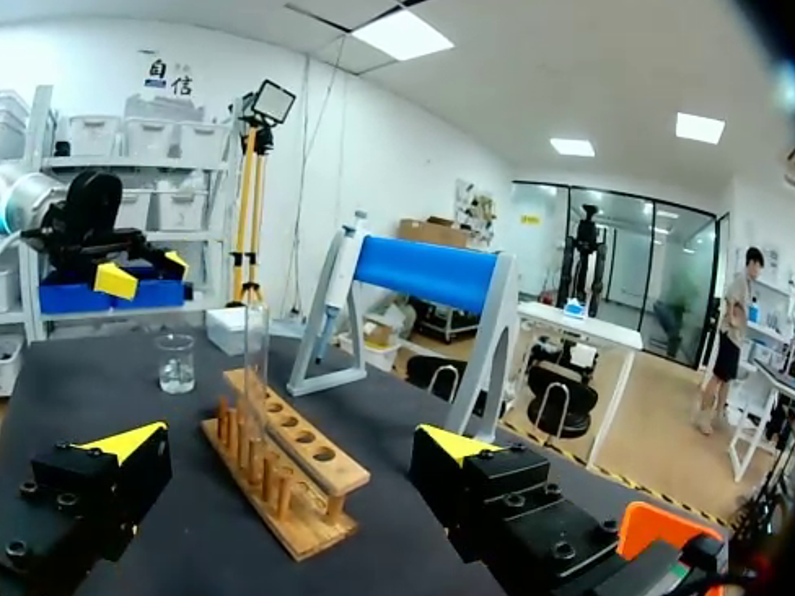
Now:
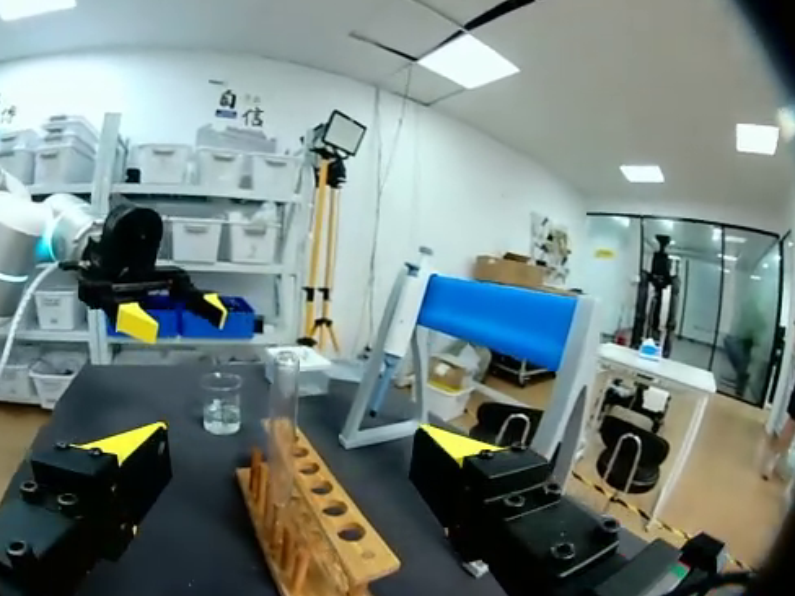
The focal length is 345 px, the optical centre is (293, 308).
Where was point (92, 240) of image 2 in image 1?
[53, 206]
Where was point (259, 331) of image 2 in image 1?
[189, 298]
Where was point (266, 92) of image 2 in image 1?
[196, 61]
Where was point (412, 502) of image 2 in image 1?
[363, 437]
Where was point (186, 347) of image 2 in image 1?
[119, 319]
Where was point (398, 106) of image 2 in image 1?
[327, 75]
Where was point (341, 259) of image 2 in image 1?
[266, 225]
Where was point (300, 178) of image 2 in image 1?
[227, 146]
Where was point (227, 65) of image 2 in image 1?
[159, 35]
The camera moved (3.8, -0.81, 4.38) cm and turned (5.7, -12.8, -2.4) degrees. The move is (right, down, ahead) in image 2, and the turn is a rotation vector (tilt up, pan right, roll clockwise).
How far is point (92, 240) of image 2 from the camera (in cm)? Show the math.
Match in image 1: (53, 206)
Lens distortion: too large to triangulate
Estimated depth ≈ 35.3 cm
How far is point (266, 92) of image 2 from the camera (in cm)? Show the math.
Match in image 1: (196, 61)
Lens distortion: too large to triangulate
Estimated depth ≈ 227.9 cm
